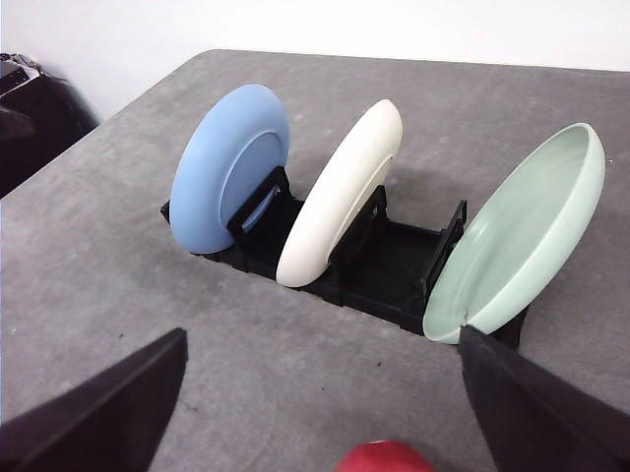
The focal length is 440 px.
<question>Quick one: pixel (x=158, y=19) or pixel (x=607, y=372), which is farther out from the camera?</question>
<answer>pixel (x=158, y=19)</answer>
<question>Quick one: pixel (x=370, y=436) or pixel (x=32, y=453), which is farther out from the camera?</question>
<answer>pixel (x=370, y=436)</answer>
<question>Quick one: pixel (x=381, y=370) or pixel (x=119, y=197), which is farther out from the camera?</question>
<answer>pixel (x=119, y=197)</answer>
